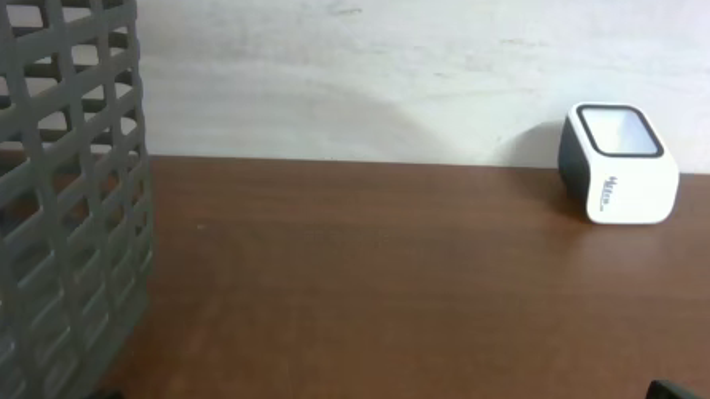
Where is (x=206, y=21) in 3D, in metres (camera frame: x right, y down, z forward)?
(-0.159, -0.191, 0.580)

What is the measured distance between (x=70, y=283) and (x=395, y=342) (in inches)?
7.99

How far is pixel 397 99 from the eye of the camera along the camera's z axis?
603 millimetres

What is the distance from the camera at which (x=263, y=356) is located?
344mm

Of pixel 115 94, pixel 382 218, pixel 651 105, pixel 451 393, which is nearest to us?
pixel 115 94

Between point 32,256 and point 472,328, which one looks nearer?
point 32,256

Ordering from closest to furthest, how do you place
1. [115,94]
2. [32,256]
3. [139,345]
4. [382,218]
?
[32,256] → [115,94] → [139,345] → [382,218]

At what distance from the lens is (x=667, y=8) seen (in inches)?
21.29

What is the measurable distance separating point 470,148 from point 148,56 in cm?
38.2

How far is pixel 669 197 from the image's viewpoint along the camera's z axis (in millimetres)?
489

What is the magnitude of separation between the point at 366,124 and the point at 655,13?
13.22 inches

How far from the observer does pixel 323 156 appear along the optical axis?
64.0 centimetres

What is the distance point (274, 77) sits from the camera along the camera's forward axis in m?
0.602

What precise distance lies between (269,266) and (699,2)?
52.2cm

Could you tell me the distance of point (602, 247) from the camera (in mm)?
468

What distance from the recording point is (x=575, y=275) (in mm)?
429

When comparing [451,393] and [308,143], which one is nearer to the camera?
[451,393]

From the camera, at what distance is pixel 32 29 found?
21.6 cm

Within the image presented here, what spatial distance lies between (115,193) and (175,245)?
171 mm

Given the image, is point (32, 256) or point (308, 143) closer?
point (32, 256)

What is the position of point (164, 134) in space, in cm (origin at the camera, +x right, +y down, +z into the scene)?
(-22.7, -7.7, 64.1)

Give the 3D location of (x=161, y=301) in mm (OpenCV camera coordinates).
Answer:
(-145, 77, 395)

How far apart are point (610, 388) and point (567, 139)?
30.8 cm
